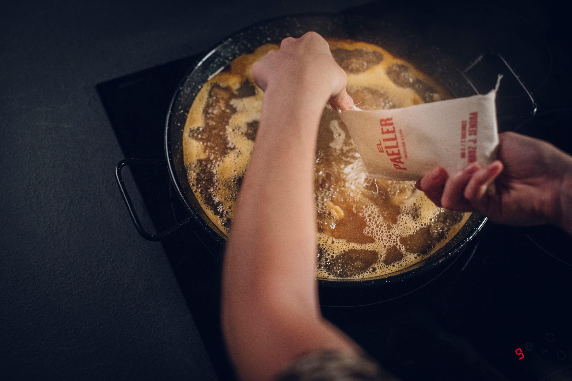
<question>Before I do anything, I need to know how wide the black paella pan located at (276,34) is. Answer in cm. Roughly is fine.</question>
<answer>37</answer>
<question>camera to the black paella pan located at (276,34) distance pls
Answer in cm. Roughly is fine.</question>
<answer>44</answer>
